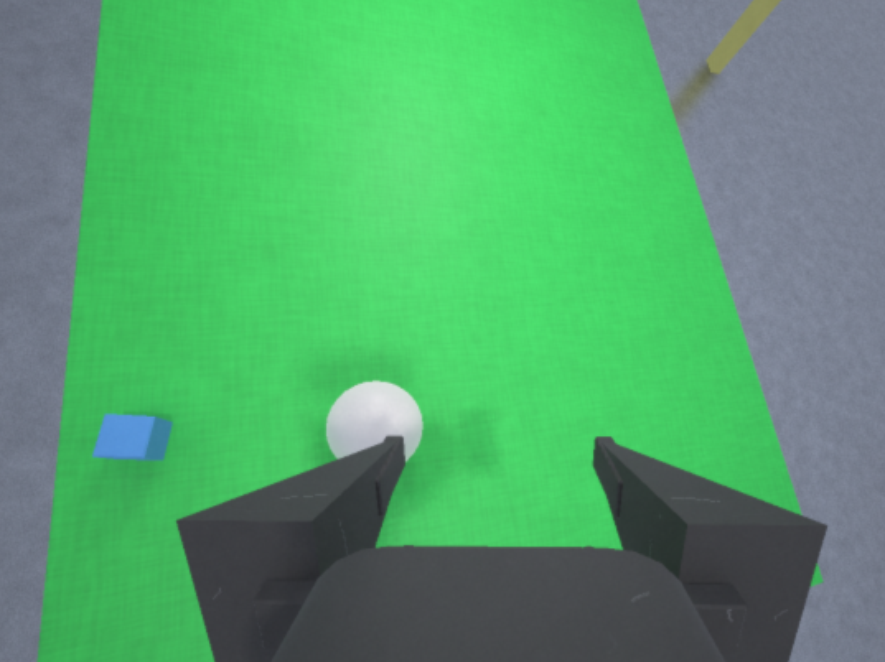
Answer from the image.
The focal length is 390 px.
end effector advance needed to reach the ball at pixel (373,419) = 98 mm
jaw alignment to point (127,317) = Left: 272 mm and up: 29 mm
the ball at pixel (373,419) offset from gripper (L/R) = Left: 81 mm
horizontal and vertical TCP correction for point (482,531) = Left: 13 mm and down: 143 mm
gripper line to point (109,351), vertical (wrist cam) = Up: 7 mm
